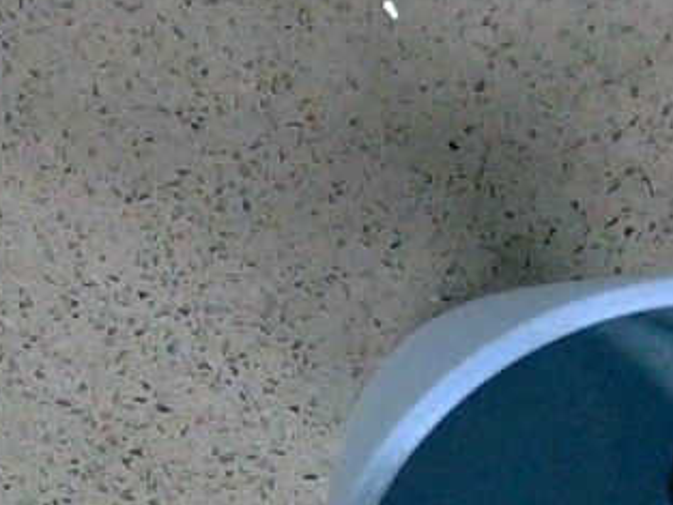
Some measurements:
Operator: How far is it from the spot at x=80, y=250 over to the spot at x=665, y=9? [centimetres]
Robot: 13.4
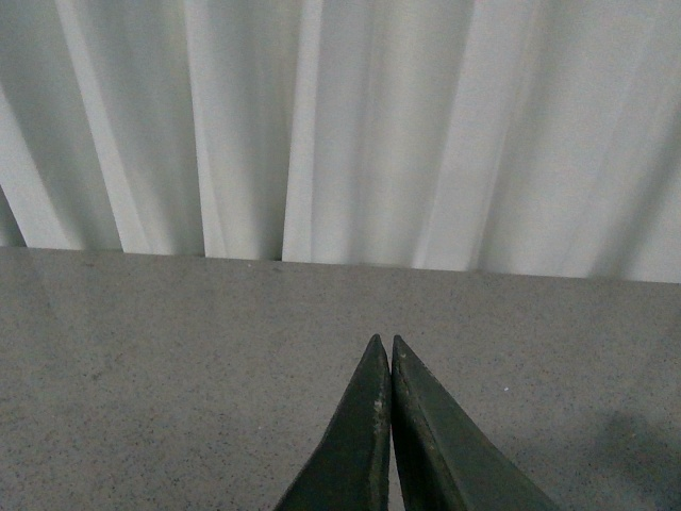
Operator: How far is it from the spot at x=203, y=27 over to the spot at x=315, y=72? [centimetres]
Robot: 13.2
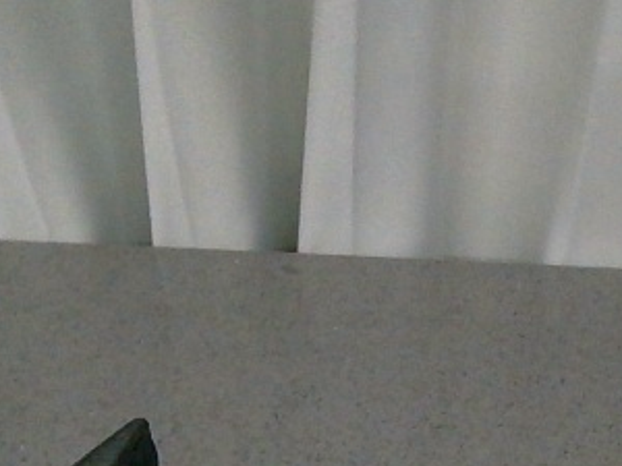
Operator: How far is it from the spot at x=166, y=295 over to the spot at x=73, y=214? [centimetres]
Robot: 12.5
